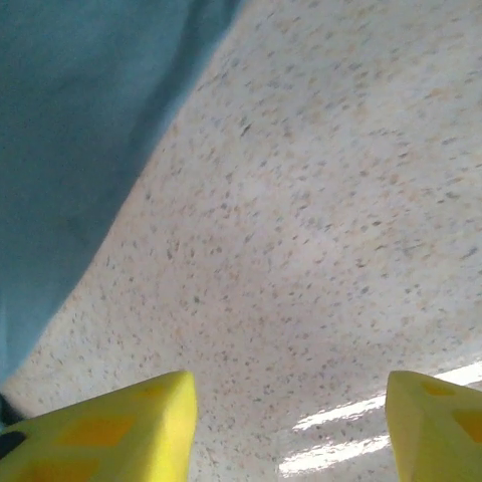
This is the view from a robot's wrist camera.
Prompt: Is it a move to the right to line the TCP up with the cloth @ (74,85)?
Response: no

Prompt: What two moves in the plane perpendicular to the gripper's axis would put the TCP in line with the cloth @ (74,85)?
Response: 13.0 centimetres left and 5.4 centimetres up

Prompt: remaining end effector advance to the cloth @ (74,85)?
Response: 18.6 centimetres

